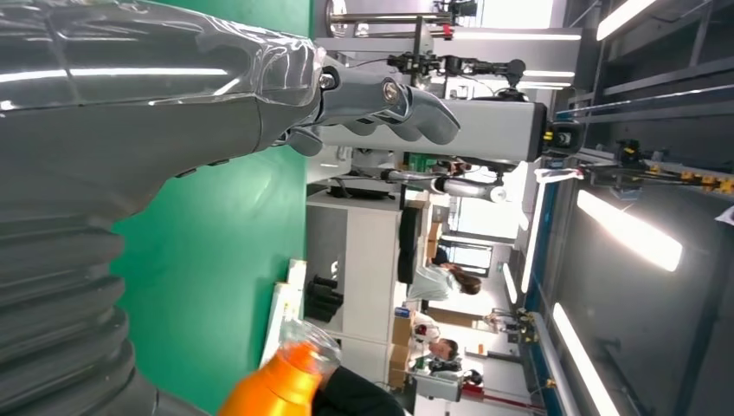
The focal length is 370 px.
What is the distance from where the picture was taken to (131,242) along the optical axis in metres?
0.43
